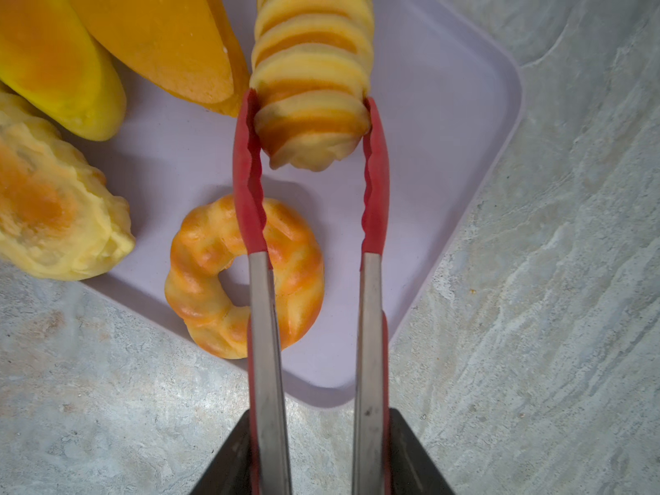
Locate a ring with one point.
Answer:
(203,275)

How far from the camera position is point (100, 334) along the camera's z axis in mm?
192

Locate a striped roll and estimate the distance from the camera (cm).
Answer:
[310, 85], 12.4 cm

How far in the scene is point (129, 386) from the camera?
0.643 feet

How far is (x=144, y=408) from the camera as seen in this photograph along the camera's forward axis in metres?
0.20

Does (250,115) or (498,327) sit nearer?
(250,115)

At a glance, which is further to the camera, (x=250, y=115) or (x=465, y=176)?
(x=465, y=176)

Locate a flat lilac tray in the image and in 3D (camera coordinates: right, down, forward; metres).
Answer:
(432, 215), at (0.075, -0.021, 0.211)

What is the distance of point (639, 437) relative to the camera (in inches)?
9.59

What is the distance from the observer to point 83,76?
15.0cm

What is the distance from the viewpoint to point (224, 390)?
203mm

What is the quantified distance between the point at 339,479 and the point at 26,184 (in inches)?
10.93

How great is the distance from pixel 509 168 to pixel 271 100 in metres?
0.19

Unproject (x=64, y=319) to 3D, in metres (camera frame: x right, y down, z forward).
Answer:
(-0.191, 0.048, 0.190)

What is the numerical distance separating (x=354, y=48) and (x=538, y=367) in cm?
25.8

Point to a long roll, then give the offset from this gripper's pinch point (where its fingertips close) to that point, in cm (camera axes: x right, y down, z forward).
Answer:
[24, 192], offset (-15.7, -8.4, 5.3)

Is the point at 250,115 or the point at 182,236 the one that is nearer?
the point at 250,115

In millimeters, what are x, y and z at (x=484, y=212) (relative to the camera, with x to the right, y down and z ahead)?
(117, -24, 219)

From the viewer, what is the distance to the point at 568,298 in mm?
230

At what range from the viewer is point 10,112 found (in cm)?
14.5

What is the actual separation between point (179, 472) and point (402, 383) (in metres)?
0.19
